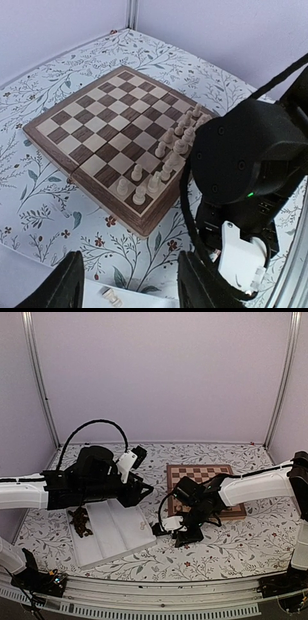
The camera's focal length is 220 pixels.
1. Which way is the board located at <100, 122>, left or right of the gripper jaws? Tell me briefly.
I'd say left.
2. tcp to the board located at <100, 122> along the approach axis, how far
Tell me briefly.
Roughly 30.8 centimetres ahead of the tips.
